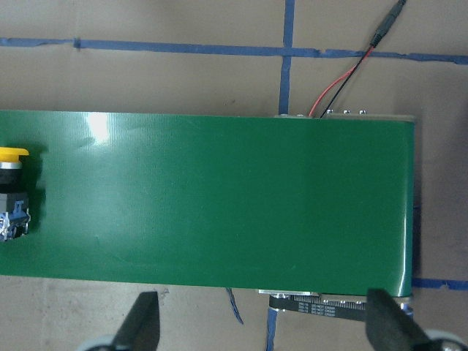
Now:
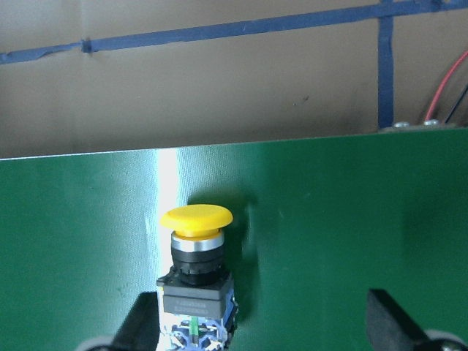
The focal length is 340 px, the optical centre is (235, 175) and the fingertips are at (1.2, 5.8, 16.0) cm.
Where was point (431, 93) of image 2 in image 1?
[311, 106]
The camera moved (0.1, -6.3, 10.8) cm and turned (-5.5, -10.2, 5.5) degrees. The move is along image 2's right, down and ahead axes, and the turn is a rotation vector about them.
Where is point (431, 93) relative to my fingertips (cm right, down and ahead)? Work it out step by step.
Same point in image 1: (311, 106)
Lens distortion: small
Corrected for the turn = (311, 106) rotated by (5.5, 10.2, -5.5) degrees = (371, 55)
Parallax in x = 371 - 431 = -60 px
Pixels from centre = 371 - 235 = 136 px
Depth = (focal length * move right - pixels from centre * move ahead) / parallax = (340 * 0.1 - 136 * 10.8) / (-60) = (34 - 1468.8) / (-60) = -1434.8 / (-60) = 23.9 cm
Right of the camera = (x - centre x) * depth / focal length = (431 - 235) * 23.9 / 340 = 13.8 cm
Down from the camera = (y - centre y) * depth / focal length = (93 - 175) * 23.9 / 340 = -5.8 cm
Offset = (right, down, depth) - fingertips = (13.8, -5.8, 23.9) - (1.2, 5.8, 16.0) = (12.6, -11.6, 7.9) cm
Would the fingertips close on that exact spot? no
